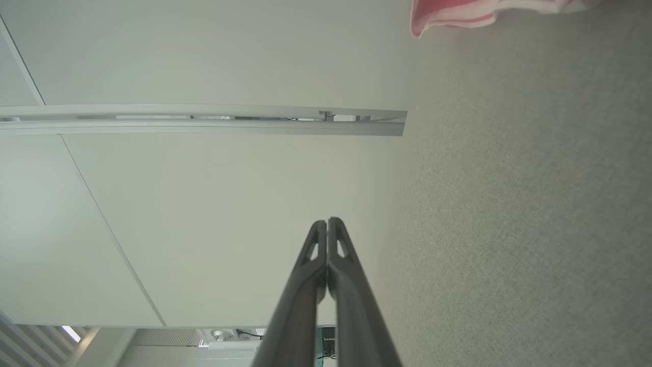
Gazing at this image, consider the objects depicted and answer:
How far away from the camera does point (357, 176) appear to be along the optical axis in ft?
2.501

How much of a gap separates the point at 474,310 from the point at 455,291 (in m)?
0.026

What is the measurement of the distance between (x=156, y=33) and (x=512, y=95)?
2.278 feet

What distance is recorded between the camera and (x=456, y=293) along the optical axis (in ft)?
0.725

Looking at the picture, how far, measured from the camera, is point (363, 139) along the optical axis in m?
0.704

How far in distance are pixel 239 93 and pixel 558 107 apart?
647 mm

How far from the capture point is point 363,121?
686mm

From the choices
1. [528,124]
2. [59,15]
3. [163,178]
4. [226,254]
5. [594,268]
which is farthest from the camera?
[226,254]

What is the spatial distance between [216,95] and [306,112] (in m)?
0.238

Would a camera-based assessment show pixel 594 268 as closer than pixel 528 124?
Yes

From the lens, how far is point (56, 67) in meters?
0.583

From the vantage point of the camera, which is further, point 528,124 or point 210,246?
point 210,246

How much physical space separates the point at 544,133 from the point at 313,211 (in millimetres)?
713

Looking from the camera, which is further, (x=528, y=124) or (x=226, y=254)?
(x=226, y=254)

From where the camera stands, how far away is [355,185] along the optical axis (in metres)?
0.777

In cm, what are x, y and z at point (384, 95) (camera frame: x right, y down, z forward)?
(15.7, -22.5, 64.5)

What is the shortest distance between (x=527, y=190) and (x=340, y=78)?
0.552 metres

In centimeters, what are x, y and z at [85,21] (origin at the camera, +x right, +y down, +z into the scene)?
(-53.4, -35.8, 52.5)

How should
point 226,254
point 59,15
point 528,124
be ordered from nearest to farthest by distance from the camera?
point 528,124 < point 59,15 < point 226,254

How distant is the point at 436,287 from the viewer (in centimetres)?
25.5

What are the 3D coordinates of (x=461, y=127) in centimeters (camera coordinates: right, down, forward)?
(12.2, -4.9, 22.0)

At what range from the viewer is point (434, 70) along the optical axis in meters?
0.282

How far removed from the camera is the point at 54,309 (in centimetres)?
102.4
